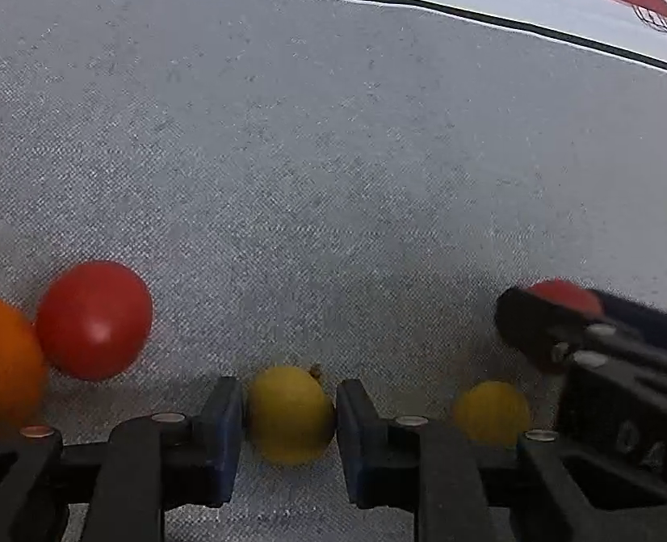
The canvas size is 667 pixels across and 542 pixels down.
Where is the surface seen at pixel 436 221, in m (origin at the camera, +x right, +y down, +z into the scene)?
(0.037, -0.018, 0.214)

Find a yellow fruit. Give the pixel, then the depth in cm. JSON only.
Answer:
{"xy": [289, 430], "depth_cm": 13.9}

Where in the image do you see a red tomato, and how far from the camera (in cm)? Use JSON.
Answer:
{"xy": [94, 317], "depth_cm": 14.2}

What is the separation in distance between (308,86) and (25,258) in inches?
4.73

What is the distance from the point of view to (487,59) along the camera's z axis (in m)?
0.256

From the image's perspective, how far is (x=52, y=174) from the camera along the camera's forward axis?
17.4 centimetres

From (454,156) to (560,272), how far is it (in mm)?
62

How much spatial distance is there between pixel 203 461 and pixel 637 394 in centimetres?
8.2

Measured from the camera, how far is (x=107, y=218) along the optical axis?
0.176 m

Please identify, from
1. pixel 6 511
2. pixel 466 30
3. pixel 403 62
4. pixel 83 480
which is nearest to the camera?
pixel 6 511

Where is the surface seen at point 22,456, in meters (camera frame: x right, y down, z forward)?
(-0.048, 0.030, 0.082)

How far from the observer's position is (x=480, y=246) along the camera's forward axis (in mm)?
217

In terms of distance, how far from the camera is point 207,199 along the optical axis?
189 millimetres

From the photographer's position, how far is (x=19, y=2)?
7.45 inches

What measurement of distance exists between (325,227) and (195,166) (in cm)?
4.8

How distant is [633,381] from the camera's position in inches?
4.36

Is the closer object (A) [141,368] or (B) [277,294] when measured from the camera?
(A) [141,368]

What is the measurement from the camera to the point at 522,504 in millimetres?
91

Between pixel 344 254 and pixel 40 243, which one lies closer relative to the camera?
pixel 40 243
